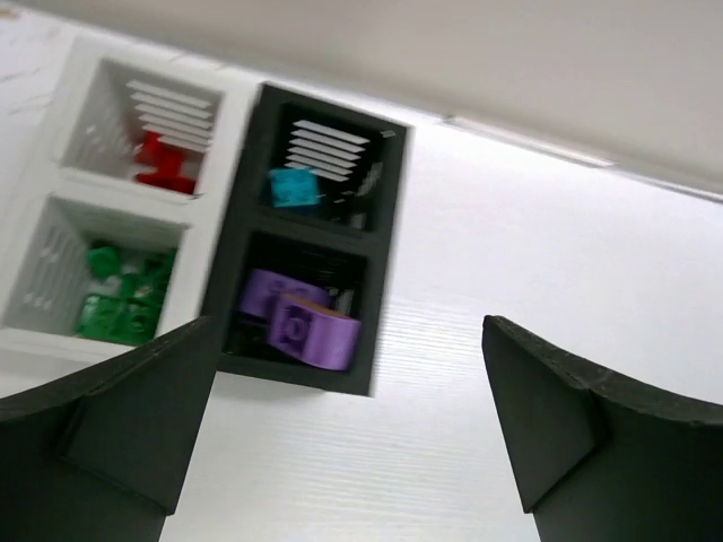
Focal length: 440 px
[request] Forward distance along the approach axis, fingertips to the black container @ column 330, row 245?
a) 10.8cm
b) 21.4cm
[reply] a) 10.8cm
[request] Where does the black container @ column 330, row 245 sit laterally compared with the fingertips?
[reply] left 1.5cm
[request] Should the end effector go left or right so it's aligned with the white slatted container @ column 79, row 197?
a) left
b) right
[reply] a) left
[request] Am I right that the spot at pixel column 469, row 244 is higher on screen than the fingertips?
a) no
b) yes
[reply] b) yes
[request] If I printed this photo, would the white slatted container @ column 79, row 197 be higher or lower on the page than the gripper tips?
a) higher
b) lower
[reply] a) higher
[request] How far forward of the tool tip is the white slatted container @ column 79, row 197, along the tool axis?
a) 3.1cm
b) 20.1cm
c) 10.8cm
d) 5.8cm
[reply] c) 10.8cm
